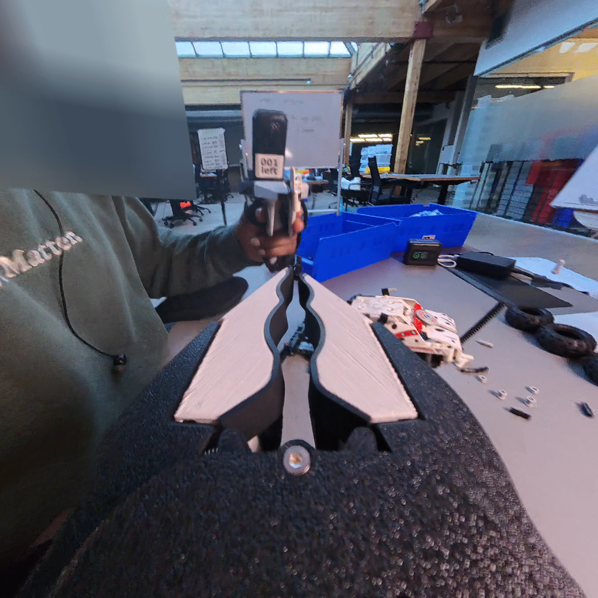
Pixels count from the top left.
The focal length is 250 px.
- Give me the depth of point 454,430.
(1) 6.1 cm (2) 3.5 cm
- (1) 6.1 cm
- depth from camera for point 262,130
(1) 32.3 cm (2) 45.7 cm
- (1) 32.3 cm
- What distance is point 538,424 from the camera at?
(1) 24.4 cm (2) 12.7 cm
- (1) 24.4 cm
- I'm trying to tell which is farther from the camera, point 221,218 or point 424,180.
(1) point 424,180 (2) point 221,218
- (2) point 221,218
